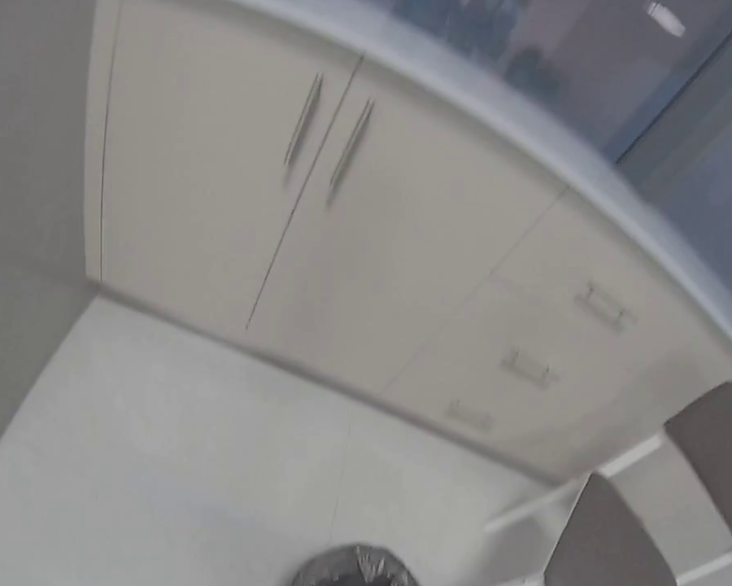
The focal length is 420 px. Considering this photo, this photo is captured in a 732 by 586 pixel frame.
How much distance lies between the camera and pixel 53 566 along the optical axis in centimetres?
53.3

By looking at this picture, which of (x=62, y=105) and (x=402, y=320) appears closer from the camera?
(x=62, y=105)

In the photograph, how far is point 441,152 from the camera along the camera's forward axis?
0.684 metres

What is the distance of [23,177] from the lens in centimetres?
54.5

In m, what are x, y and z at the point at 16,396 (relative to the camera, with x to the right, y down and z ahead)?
(-0.737, 0.171, 0.695)

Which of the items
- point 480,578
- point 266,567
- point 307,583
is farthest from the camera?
point 480,578

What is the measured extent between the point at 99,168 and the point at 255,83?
354 mm

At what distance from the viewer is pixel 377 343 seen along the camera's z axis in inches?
37.59

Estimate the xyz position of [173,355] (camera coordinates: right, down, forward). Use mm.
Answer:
(-491, 141, 1008)

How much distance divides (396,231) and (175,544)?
2.453ft

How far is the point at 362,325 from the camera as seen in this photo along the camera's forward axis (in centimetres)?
92.9

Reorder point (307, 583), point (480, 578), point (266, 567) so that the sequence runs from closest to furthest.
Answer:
point (307, 583)
point (266, 567)
point (480, 578)

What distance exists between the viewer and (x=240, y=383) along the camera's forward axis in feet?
3.409

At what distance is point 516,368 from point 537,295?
206mm

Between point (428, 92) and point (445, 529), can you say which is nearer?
point (428, 92)

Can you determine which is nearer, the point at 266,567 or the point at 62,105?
the point at 62,105

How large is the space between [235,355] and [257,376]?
3.43 inches

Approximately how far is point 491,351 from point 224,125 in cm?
69.1

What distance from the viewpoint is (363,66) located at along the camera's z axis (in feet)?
2.020

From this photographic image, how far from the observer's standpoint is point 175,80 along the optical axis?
2.090ft

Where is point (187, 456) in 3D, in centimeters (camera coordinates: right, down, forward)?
(-40.0, 35.0, 83.3)

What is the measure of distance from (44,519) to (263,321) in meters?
0.637

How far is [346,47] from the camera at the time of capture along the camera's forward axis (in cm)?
59.6
